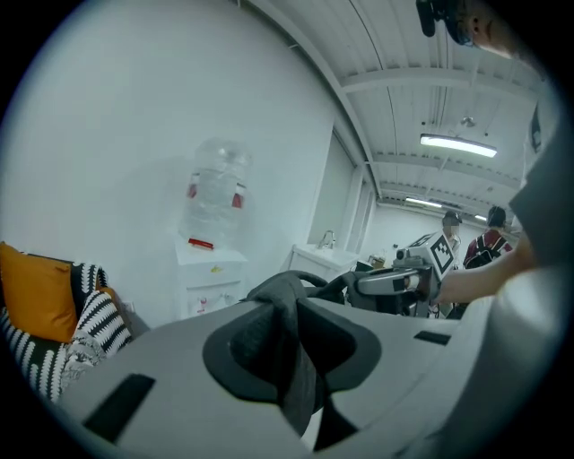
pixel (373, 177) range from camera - 3.519 m
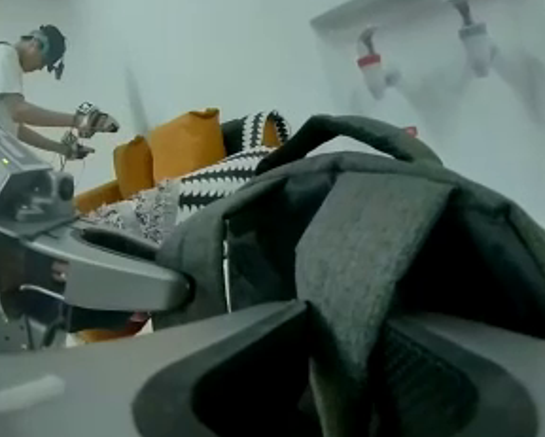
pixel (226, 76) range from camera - 0.913 m
